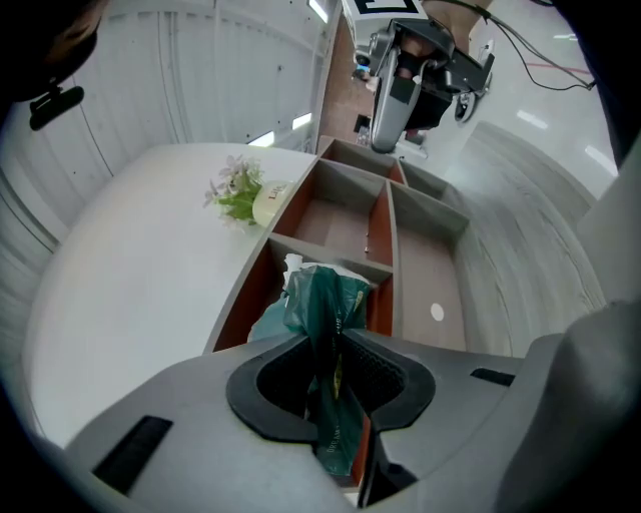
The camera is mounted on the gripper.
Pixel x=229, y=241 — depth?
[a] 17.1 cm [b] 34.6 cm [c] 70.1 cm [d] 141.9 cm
[b]
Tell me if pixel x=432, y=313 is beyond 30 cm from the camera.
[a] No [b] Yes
[b]
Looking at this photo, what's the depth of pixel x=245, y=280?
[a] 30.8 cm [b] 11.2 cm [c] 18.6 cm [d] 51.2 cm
[c]
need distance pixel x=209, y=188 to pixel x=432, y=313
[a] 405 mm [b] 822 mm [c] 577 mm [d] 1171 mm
[b]
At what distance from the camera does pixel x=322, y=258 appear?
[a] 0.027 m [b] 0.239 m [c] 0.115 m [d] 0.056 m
[b]
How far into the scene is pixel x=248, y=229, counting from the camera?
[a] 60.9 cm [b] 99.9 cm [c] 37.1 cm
[c]
